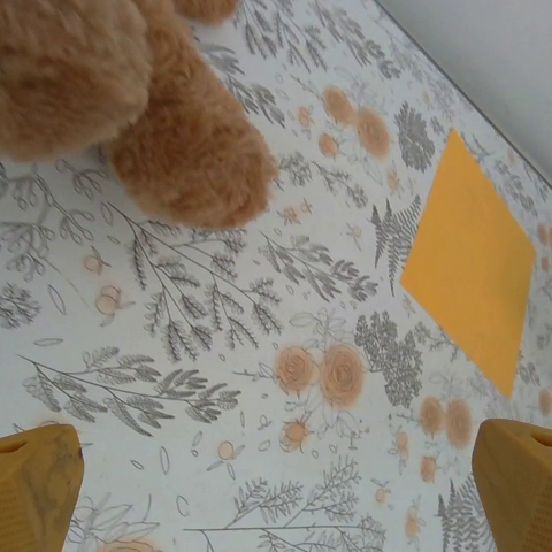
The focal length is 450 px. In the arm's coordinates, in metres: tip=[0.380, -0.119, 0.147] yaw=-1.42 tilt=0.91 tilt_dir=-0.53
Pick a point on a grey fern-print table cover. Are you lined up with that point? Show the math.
Grey fern-print table cover: pixel (263, 397)
Going straight down, the gripper lands at: (81, 411)
Offset right in the picture ≈ 0.102 m
Offset up in the picture ≈ 0.002 m
Picture right, in the arm's axes = (cos(yaw), sin(yaw)) = (cos(-1.42), sin(-1.42)) = (0.150, -0.989)
Picture up, in the arm's axes = (-sin(yaw), cos(yaw)) = (0.989, 0.150)
Move = offset right × picture right + offset up × picture up = 0.102 × (0.150, -0.989) + 0.002 × (0.989, 0.150) = (0.017, -0.101) m
Target = tip + move = (0.380, -0.119) + (0.017, -0.101) = (0.397, -0.220) m
Distance to move = √(0.017² + (-0.101)²) = 0.102 m
Lined up (within 0.02 m)? 0.102 ≥ 0.02, so no
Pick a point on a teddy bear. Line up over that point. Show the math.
Teddy bear: pixel (31, 81)
Going straight down, the gripper lands at: (81, 411)
Offset right in the picture ≈ -0.049 m
Offset up in the picture ≈ 0.080 m
Picture right, in the arm's axes = (cos(yaw), sin(yaw)) = (cos(-1.42), sin(-1.42)) = (0.150, -0.989)
Picture up, in the arm's axes = (-sin(yaw), cos(yaw)) = (0.989, 0.150)
Move = offset right × picture right + offset up × picture up = -0.049 × (0.150, -0.989) + 0.080 × (0.989, 0.150) = (0.072, 0.060) m
Target = tip + move = (0.380, -0.119) + (0.072, 0.060) = (0.452, -0.059) m
Distance to move = √(0.072² + 0.060²) = 0.094 m
Lined up before moving (within 0.02 m)? 0.094 ≥ 0.02, so no
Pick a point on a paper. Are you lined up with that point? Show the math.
Paper: pixel (468, 270)
Going straight down, the gripper lands at: (81, 411)
Offset right in the picture ≈ 0.342 m
Offset up in the picture ≈ 0.109 m
Picture right, in the arm's axes = (cos(yaw), sin(yaw)) = (cos(-1.42), sin(-1.42)) = (0.150, -0.989)
Picture up, in the arm's axes = (-sin(yaw), cos(yaw)) = (0.989, 0.150)
Move = offset right × picture right + offset up × picture up = 0.342 × (0.150, -0.989) + 0.109 × (0.989, 0.150) = (0.159, -0.322) m
Target = tip + move = (0.380, -0.119) + (0.159, -0.322) = (0.539, -0.441) m
Distance to move = √(0.159² + (-0.322)²) = 0.359 m
Lined up (within 0.02 m)? 0.359 ≥ 0.02, so no
